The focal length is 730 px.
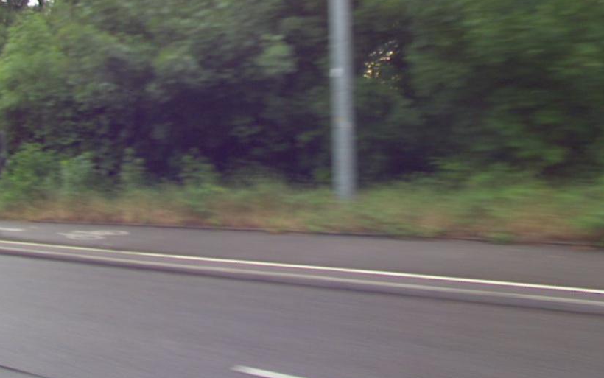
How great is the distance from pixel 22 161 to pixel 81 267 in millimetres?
9348

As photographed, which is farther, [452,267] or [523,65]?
[523,65]

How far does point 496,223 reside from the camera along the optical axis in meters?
10.8

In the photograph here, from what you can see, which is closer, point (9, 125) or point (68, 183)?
point (68, 183)

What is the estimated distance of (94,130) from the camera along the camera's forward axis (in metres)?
16.9

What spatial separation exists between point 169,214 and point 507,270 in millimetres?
6759

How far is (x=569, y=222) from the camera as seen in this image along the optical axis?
10502 mm

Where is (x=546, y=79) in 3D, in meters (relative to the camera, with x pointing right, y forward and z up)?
(3.69, 12.23, 1.67)

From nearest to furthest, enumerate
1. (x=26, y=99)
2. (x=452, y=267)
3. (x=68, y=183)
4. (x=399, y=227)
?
(x=452, y=267) → (x=399, y=227) → (x=68, y=183) → (x=26, y=99)

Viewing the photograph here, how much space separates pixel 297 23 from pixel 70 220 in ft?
19.7

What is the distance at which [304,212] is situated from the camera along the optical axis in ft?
42.8

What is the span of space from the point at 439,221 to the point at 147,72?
6457mm

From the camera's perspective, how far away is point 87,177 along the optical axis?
14791mm

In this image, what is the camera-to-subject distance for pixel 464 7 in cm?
1202

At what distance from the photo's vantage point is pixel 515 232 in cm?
1057

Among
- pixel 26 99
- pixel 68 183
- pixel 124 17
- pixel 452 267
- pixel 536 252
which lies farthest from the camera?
pixel 26 99

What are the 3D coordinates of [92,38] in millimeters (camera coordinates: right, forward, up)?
(-3942, 13373, 2769)

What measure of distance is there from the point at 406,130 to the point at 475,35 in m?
2.98

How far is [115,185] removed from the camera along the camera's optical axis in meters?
16.6

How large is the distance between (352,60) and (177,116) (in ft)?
14.6

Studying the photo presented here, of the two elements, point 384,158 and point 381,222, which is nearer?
point 381,222

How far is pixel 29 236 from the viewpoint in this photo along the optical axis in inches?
527

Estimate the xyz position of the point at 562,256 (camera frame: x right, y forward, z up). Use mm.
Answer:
(3046, 9610, -768)
